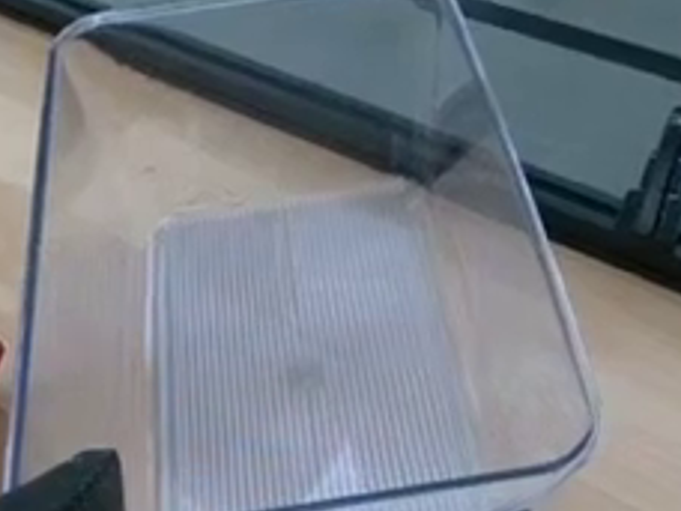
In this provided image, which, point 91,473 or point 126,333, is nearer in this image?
point 91,473

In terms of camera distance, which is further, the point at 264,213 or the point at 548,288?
the point at 264,213

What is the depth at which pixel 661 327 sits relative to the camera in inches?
15.08

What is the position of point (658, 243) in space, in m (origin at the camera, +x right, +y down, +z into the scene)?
(0.127, -0.004, 0.387)

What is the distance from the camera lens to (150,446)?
36.7cm

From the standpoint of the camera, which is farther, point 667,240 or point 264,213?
point 264,213

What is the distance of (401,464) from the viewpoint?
35.2cm

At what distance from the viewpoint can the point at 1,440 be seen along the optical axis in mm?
367

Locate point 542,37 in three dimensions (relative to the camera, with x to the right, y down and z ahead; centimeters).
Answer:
(40.7, -43.7, 198.8)

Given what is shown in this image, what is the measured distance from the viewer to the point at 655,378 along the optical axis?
1.207ft

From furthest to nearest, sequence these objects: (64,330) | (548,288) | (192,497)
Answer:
(192,497)
(64,330)
(548,288)

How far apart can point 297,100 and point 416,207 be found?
8.1cm

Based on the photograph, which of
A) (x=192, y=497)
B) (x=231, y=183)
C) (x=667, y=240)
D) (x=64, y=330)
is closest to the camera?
(x=64, y=330)

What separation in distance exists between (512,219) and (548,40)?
5.749 ft

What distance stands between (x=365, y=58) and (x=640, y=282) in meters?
0.151

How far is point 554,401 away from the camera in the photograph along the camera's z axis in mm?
270

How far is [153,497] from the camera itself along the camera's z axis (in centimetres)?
35.1

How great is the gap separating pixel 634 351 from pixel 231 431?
0.526 feet

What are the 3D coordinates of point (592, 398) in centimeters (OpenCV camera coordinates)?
(6.5, 3.7, 24.7)

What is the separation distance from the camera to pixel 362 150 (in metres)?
0.461

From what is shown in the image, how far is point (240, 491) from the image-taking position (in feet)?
1.147

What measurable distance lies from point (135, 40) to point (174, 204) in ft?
0.278

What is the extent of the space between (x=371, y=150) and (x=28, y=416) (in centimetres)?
24.0
